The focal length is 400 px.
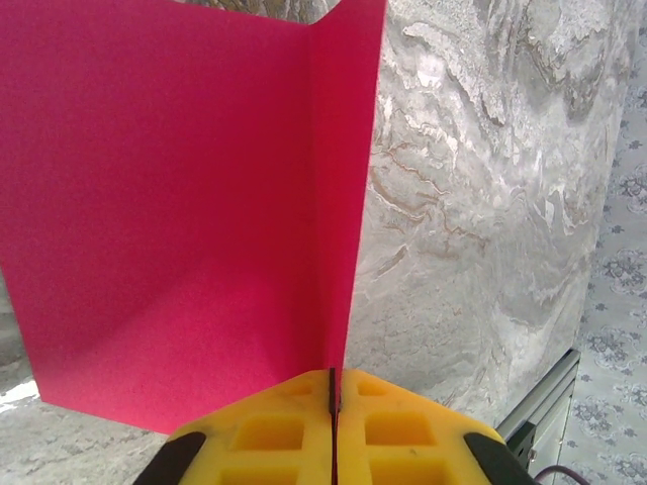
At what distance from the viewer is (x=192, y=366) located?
4.78 inches

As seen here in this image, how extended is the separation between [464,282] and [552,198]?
0.544 feet

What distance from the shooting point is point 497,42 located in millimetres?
230

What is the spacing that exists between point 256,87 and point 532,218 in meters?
0.287

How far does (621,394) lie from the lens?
56.3 cm

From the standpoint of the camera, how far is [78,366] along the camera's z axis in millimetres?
101

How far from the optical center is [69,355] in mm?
99

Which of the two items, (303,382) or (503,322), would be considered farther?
(503,322)

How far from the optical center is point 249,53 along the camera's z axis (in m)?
0.111

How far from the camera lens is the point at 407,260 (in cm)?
20.5

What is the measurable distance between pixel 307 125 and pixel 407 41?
0.077 metres

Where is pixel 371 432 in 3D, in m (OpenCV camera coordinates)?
(0.008, 0.034, 0.070)

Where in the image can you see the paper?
(182,202)

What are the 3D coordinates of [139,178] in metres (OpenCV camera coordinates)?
(-0.048, -0.016, 0.099)

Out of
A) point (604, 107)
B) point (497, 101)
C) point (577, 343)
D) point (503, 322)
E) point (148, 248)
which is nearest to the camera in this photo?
point (148, 248)

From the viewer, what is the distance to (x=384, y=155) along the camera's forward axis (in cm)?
17.5

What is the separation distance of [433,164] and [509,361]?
24.1 centimetres

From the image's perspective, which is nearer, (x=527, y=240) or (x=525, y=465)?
(x=527, y=240)
